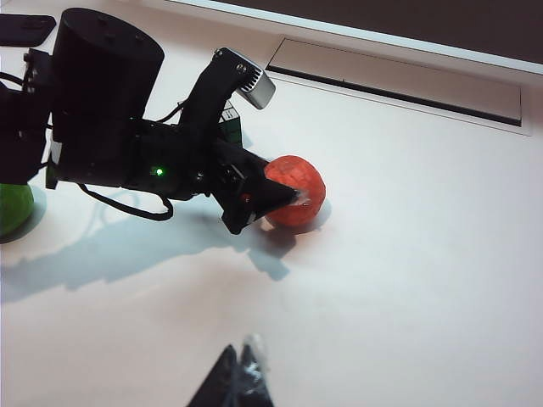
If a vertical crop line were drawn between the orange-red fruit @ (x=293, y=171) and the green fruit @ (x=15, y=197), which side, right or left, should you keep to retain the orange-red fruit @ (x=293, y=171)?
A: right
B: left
A: right
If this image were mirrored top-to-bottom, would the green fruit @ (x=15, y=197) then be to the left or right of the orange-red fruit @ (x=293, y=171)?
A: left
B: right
A: left
